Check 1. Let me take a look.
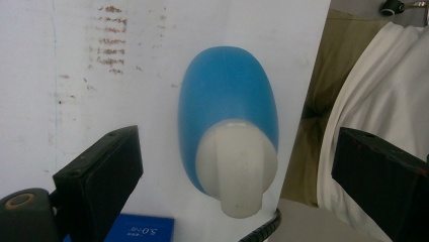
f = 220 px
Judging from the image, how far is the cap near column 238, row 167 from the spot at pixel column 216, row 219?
About 26.9 centimetres.

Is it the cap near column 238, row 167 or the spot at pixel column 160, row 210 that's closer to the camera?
The cap near column 238, row 167.

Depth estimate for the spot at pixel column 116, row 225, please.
About 28.5 centimetres.

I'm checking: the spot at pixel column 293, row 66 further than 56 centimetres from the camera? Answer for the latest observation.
No.

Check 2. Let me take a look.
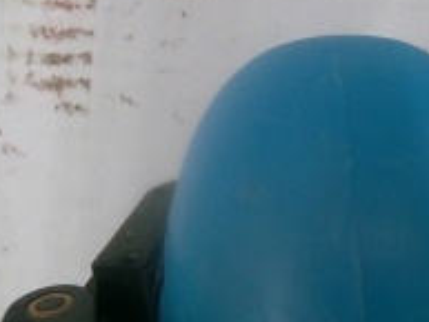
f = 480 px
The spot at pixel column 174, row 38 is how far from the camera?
About 22.5 centimetres.

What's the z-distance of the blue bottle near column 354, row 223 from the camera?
About 6.9 centimetres.

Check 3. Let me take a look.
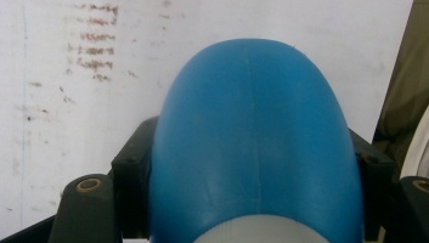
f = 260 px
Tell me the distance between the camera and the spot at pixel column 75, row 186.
About 7.0 centimetres.

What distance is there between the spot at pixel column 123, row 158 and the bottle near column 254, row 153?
About 3.8 centimetres.

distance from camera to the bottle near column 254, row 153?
About 6.9 centimetres.

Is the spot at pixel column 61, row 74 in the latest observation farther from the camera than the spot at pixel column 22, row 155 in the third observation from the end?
No.

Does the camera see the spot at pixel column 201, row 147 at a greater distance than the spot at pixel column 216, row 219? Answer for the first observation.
No.

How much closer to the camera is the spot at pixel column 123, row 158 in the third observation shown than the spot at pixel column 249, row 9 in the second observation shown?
14.0 centimetres.

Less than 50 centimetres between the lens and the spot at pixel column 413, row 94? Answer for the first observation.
Yes.

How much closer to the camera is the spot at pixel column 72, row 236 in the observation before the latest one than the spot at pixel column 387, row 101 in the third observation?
9.3 centimetres.

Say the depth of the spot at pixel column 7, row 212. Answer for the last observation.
About 25.7 centimetres.

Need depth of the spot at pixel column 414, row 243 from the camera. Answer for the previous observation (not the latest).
About 6.6 centimetres.

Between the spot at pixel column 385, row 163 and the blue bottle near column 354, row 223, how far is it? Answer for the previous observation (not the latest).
About 1.2 centimetres.

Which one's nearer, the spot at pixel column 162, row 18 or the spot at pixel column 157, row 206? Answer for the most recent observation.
The spot at pixel column 157, row 206.

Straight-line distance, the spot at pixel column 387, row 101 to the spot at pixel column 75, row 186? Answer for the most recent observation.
About 38.0 centimetres.

